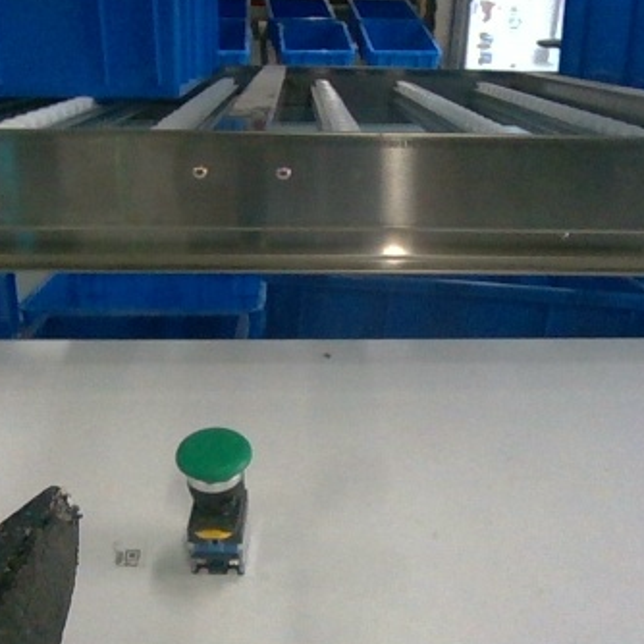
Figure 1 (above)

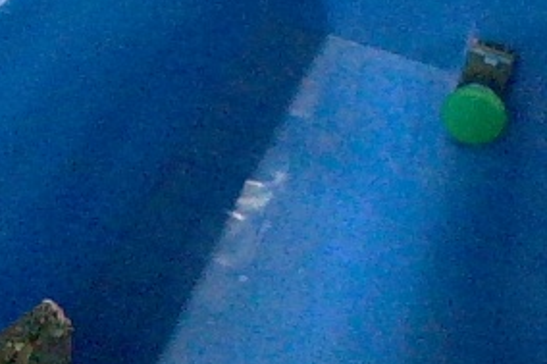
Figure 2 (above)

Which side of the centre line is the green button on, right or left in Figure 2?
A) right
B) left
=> A
